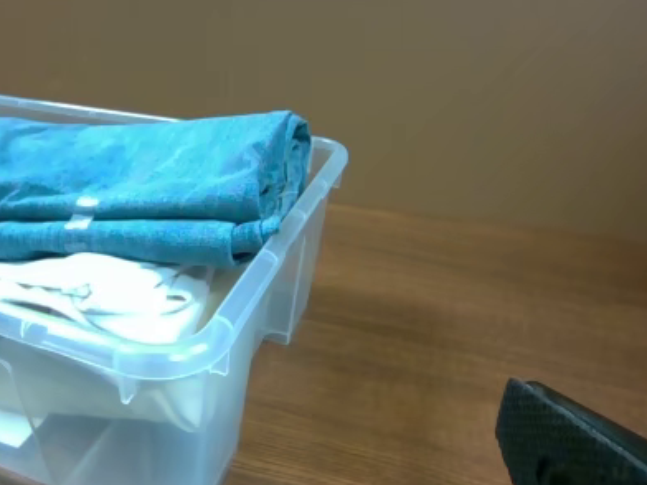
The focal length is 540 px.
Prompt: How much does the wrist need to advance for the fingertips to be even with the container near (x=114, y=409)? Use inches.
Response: 3.8 inches

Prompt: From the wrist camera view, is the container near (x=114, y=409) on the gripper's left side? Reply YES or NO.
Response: YES

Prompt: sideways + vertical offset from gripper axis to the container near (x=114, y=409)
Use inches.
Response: left by 2.3 inches; down by 4.0 inches

